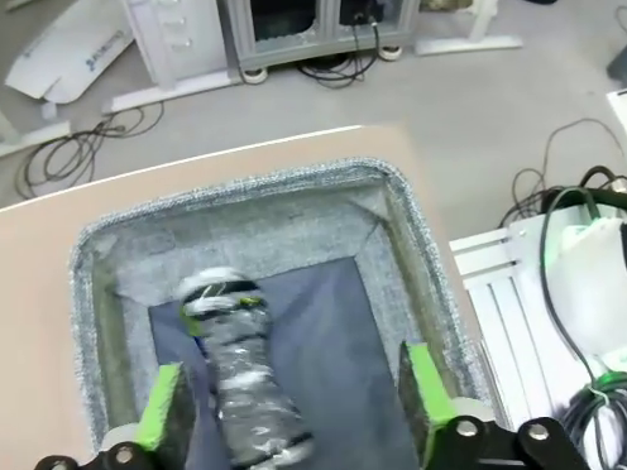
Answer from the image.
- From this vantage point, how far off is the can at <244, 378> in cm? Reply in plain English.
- The camera is 26.9 centimetres from the can at <244, 378>.
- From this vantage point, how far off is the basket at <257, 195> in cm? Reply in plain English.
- The camera is 29.1 centimetres from the basket at <257, 195>.
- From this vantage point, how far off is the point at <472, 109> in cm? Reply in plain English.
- The camera is 148.8 centimetres from the point at <472, 109>.
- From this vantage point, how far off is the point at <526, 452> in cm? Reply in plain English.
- The camera is 8.9 centimetres from the point at <526, 452>.
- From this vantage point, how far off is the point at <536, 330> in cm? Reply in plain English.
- The camera is 47.6 centimetres from the point at <536, 330>.
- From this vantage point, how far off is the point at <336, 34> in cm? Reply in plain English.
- The camera is 141.3 centimetres from the point at <336, 34>.
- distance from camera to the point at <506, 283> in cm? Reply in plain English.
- Its depth is about 50.0 centimetres.
